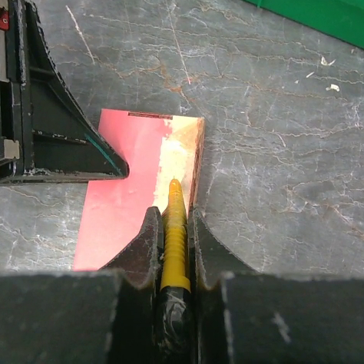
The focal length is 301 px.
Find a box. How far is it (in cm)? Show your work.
Location: (122, 195)
Edge pixels: (87, 184), (192, 203)
Size in pixels = sqrt((192 - 87)^2 + (203 - 184)^2) = 107 px
Actual size ≈ 8.0 cm
Distance from the camera = focal length * actual size / size in pixels = 301 * 8.0 / 107 = 22.5 cm
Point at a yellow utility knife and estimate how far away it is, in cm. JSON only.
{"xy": [176, 227], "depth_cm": 12.5}
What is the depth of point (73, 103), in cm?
18.8
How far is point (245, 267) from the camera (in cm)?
8.2
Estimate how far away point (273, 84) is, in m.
0.256
